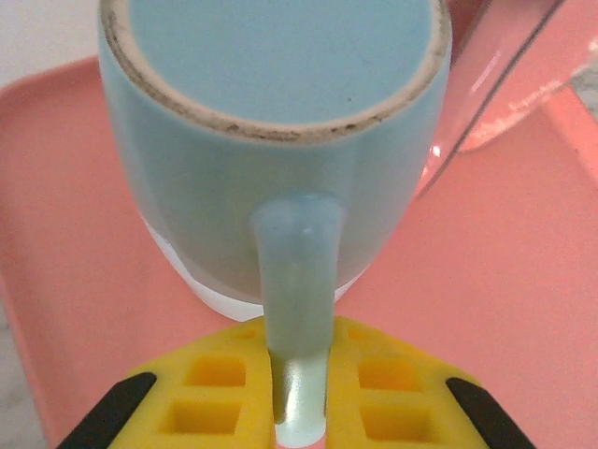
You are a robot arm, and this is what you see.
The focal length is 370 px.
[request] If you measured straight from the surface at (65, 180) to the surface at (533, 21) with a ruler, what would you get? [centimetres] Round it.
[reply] 18
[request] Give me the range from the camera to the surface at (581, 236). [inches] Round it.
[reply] 7
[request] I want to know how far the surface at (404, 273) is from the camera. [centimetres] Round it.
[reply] 16
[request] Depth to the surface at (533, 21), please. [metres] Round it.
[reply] 0.10
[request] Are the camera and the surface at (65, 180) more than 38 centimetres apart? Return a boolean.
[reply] False
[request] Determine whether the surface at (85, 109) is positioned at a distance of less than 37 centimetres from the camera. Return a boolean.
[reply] True
